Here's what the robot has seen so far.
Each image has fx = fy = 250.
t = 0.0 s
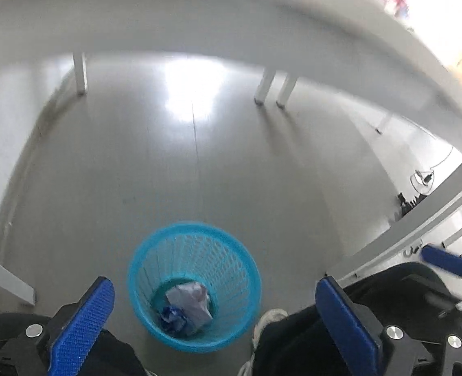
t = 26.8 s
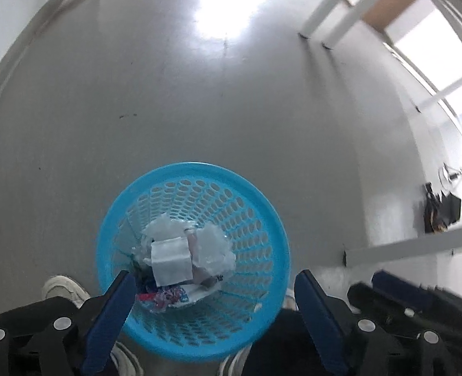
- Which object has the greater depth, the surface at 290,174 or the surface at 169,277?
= surface at 290,174
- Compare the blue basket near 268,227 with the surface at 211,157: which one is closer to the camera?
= blue basket near 268,227
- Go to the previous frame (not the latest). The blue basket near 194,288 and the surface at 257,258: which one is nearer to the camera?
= blue basket near 194,288
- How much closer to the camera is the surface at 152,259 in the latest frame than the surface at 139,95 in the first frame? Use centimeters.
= 77.4
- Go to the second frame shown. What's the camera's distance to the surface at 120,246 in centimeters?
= 32.7
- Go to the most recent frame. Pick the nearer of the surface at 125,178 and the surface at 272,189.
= surface at 125,178
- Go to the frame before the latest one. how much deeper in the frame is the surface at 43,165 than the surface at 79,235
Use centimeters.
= 10.9
